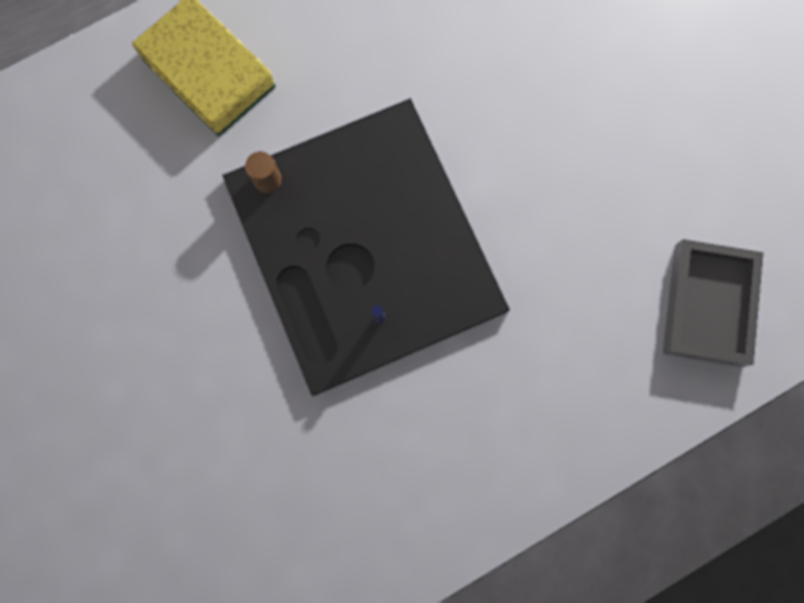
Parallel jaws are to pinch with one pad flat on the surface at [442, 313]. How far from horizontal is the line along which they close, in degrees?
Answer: 90°
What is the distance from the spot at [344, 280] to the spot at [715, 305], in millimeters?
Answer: 265 millimeters
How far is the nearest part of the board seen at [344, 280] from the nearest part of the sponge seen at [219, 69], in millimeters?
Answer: 33 millimeters
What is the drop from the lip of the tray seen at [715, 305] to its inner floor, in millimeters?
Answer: 11 millimeters
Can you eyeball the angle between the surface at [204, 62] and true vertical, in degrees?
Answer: 90°
